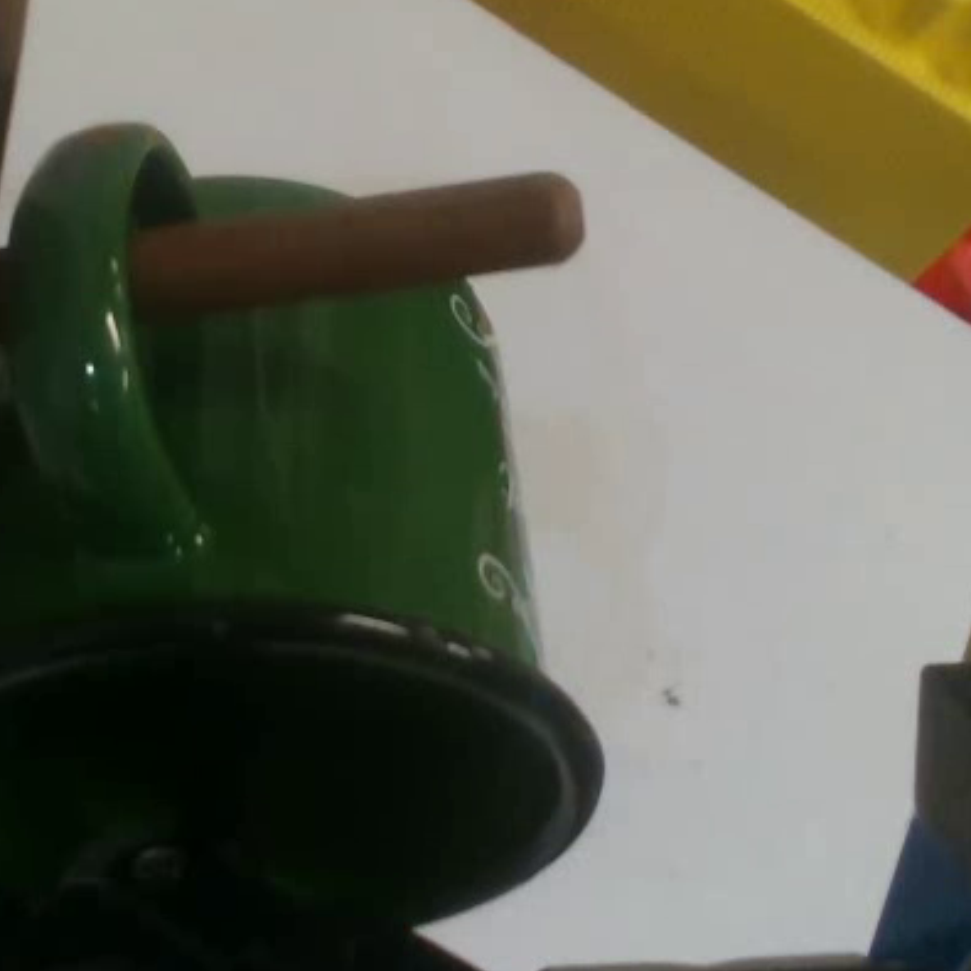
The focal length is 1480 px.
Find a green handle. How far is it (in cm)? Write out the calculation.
Pixel: (114, 178)
Opposite edges: (93, 129), (109, 534)
Size in pixels = √((109 − 93)² + (534 − 129)²) = 405 px
Physical size ≈ 4.2 cm
Depth = focal length × physical size ÷ size in pixels = 1480 × 4.2 ÷ 405 = 15.3 cm
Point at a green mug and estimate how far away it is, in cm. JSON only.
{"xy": [229, 608], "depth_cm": 14.7}
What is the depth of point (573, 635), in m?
0.458
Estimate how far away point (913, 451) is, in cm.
53.8
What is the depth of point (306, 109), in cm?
52.7
